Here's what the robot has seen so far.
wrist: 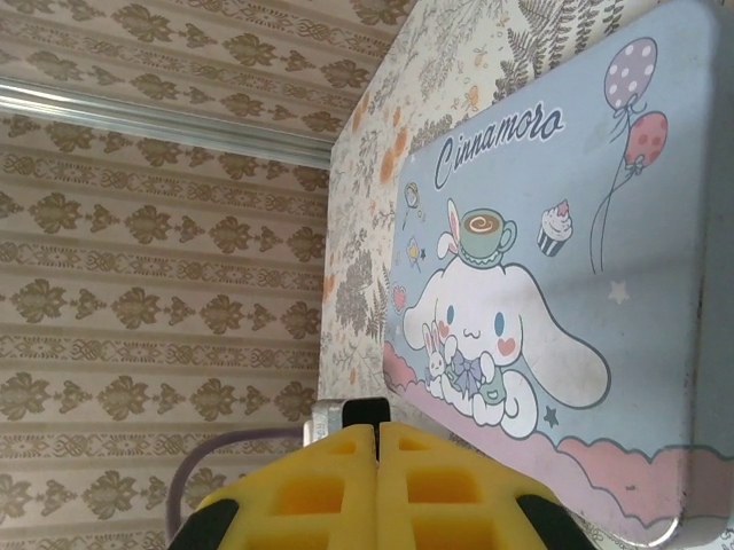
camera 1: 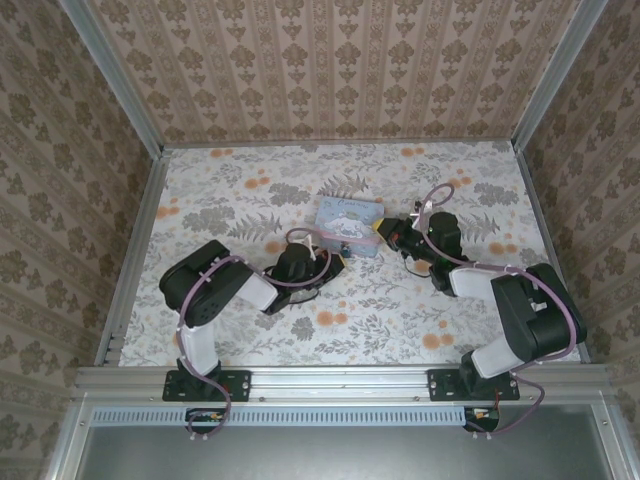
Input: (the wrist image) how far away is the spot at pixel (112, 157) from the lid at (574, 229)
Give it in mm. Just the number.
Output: 819
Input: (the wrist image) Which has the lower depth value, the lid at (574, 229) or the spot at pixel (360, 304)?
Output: lid at (574, 229)
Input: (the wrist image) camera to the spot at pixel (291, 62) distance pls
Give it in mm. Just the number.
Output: 639
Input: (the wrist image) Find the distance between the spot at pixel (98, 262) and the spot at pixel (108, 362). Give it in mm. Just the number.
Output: 161
